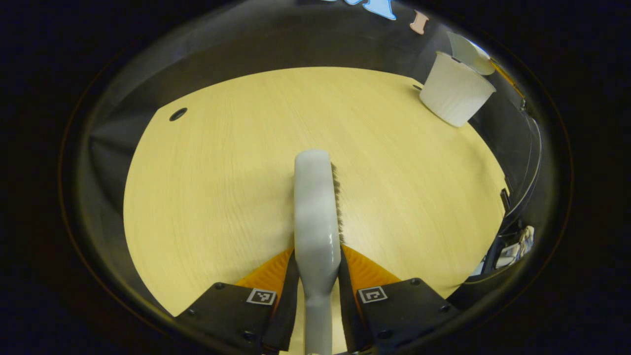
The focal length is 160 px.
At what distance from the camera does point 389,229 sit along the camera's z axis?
21.2 centimetres

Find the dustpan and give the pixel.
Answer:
(469,49)

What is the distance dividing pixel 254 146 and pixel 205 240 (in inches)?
8.07

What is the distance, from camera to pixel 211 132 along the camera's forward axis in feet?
0.916

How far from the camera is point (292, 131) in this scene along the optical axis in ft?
0.943

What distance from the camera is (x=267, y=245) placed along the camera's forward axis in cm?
18.7

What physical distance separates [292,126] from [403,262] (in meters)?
0.344

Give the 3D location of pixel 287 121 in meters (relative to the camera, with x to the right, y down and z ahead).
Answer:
(-0.059, -0.135, 0.300)

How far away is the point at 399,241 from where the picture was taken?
203 mm

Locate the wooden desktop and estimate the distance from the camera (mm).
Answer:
[222, 162], 247 mm

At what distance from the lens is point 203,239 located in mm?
179

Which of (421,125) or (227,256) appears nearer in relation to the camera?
(227,256)

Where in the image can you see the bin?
(456, 95)

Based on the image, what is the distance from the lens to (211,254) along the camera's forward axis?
169 millimetres

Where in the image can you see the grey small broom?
[316,206]

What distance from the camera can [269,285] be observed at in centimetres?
7.6

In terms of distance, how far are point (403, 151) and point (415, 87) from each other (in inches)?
22.61

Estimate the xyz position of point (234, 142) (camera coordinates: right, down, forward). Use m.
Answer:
(-0.158, -0.082, 0.269)

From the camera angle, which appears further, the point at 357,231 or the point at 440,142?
the point at 440,142

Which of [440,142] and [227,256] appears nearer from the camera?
[227,256]

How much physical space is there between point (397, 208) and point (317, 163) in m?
0.167
